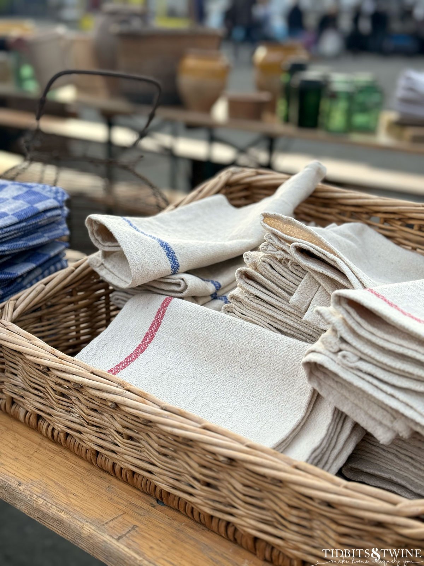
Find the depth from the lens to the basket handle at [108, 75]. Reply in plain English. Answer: From where the picture was taken, the basket handle at [108, 75] is about 231 cm away.
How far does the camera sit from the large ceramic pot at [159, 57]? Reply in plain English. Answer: From the viewpoint of this photo, the large ceramic pot at [159, 57] is 382 cm away.
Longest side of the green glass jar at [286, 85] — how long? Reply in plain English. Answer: The object referred to as the green glass jar at [286, 85] is roughly 24 cm long.
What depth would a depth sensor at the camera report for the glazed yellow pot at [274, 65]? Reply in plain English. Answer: The glazed yellow pot at [274, 65] has a depth from the camera of 382 cm.
